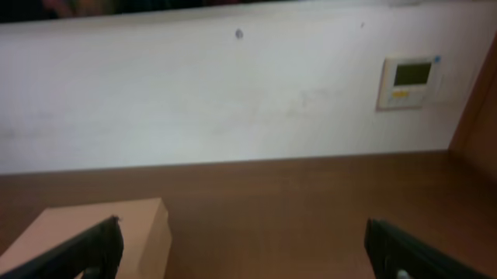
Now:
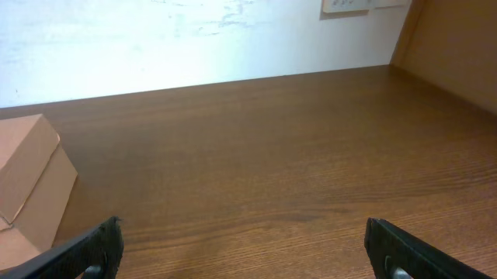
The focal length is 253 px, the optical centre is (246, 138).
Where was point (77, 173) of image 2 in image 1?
[172, 239]
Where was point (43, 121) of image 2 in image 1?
[161, 203]
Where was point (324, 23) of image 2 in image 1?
[380, 115]
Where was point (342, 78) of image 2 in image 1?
[396, 164]
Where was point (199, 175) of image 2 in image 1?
[265, 256]
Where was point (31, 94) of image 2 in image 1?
[137, 159]
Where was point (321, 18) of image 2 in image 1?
[377, 111]
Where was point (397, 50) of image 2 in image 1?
[456, 138]
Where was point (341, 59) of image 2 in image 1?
[396, 144]
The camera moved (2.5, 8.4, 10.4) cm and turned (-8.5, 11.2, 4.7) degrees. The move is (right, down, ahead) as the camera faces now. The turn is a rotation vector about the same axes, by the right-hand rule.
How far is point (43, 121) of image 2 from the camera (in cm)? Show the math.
Same point in image 1: (161, 203)
Lens distortion: small
Corrected for the turn = (161, 203) rotated by (8.5, -11.2, -4.7) degrees = (110, 177)
Disparity in x = 110 − 43 = 67 px
Pixels from centre = 110 − 246 = -136 px
Depth = (focal length × move right − pixels from centre × move ahead) / disparity = (253 × 2.5 − (-136) × 10.4) / 67 = (632.5 − (-1414.4)) / 67 = 2046.9 / 67 = 30.6 cm
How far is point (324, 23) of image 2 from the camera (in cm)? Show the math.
Same point in image 1: (380, 115)
Lens distortion: small
Corrected for the turn = (380, 115) rotated by (8.5, -11.2, -4.7) degrees = (321, 71)
Disparity in y = 71 − 23 = 48 px
Pixels from centre = 71 − 138 = -67 px
Depth = (focal length × move down − pixels from centre × move ahead) / disparity = (253 × 8.4 − (-67) × 10.4) / 48 = (2125.2 − (-696.8)) / 48 = 2822 / 48 = 58.8 cm
